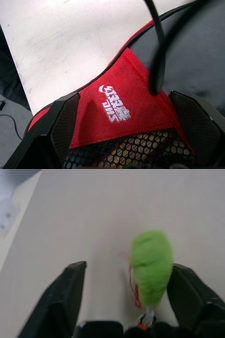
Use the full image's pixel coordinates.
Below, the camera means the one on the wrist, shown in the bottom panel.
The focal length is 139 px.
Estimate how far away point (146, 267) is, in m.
0.075
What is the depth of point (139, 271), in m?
0.077
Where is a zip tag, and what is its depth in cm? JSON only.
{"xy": [151, 267], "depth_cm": 7.5}
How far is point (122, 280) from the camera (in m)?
0.137
